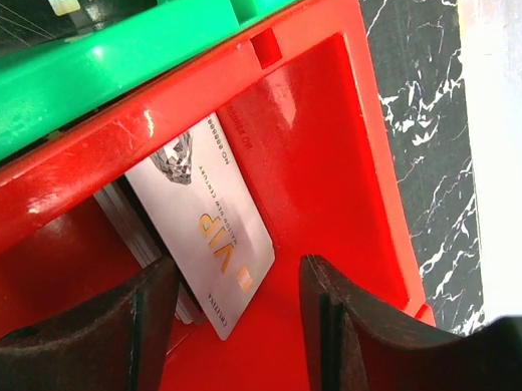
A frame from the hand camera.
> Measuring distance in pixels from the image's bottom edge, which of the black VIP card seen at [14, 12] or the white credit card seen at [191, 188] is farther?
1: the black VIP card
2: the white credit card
1
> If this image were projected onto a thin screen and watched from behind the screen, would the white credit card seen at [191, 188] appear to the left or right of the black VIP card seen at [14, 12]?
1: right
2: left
2
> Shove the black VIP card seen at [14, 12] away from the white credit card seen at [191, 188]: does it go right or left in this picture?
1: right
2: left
2
